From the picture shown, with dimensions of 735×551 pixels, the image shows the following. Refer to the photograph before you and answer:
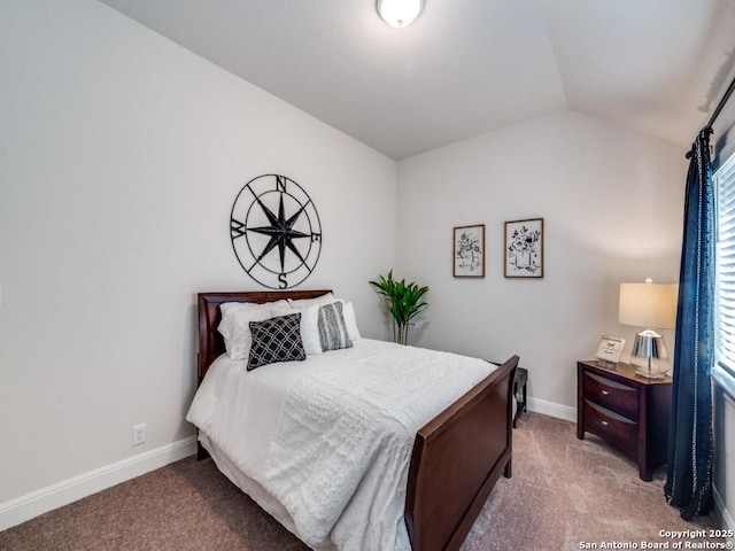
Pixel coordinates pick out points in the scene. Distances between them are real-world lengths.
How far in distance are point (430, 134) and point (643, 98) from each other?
1.81 metres

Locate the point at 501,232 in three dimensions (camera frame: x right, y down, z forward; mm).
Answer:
(1413, -455, 3293)

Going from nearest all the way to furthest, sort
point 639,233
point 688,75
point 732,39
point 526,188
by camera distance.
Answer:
point 732,39 → point 688,75 → point 639,233 → point 526,188

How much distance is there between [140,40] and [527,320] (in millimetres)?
3826

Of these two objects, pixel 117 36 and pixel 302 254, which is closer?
pixel 117 36

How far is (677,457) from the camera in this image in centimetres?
174

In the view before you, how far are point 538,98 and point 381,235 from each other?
209 cm

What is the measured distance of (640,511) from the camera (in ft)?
5.65

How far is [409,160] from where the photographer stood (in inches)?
161

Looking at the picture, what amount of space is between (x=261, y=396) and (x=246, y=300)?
0.96 metres

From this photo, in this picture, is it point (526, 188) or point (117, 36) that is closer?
point (117, 36)

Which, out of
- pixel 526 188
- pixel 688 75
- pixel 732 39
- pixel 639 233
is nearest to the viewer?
pixel 732 39

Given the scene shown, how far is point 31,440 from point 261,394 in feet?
4.05

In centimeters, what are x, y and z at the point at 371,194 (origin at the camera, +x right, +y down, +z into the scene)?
(5, -99, 383)

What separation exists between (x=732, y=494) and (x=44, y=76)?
4.14 meters

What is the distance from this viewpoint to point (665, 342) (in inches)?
98.7

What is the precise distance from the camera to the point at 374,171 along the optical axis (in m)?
3.89

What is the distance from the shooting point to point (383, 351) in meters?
2.32

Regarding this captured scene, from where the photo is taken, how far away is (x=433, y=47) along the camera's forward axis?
7.09 ft

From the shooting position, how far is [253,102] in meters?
2.65

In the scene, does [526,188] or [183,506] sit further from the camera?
[526,188]

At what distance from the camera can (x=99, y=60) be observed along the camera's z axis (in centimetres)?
188

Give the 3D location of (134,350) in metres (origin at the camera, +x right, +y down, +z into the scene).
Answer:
(-1.50, 0.49, 2.01)
